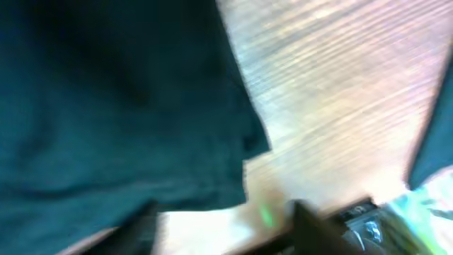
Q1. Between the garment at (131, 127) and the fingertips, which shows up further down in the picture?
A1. the fingertips

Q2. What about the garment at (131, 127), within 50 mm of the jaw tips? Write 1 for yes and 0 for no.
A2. 0

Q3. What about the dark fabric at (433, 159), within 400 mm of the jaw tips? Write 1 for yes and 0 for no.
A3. 1

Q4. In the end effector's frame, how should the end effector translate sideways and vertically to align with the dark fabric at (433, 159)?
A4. right 266 mm; down 87 mm

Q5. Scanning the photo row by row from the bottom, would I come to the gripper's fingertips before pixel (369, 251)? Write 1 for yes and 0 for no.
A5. 0

